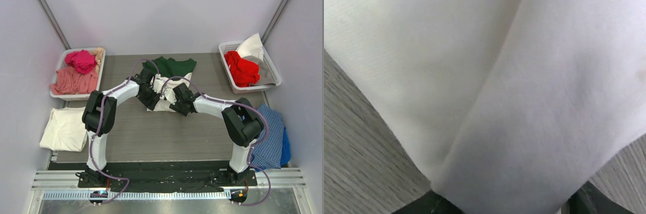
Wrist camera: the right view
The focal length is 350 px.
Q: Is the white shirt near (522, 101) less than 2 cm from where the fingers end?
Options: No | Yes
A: No
